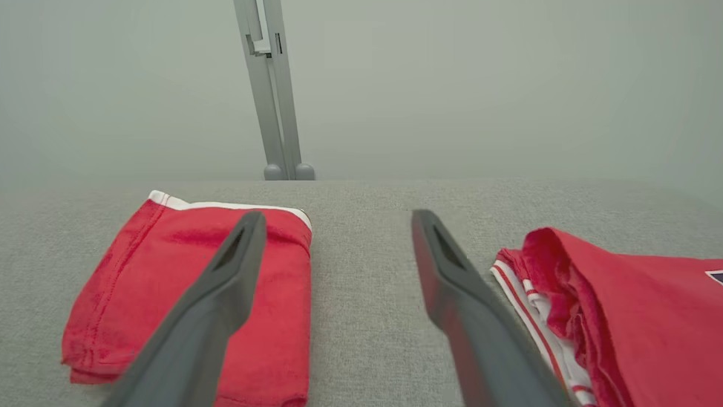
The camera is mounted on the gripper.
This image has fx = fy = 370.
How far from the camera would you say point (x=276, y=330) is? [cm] 23.1 cm.
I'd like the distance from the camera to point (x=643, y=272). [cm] 26.4 cm.
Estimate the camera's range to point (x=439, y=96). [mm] 684 mm.
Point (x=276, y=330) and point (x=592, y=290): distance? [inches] 7.7 in.
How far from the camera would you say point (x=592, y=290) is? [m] 0.236 m.
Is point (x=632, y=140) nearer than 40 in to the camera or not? Yes.
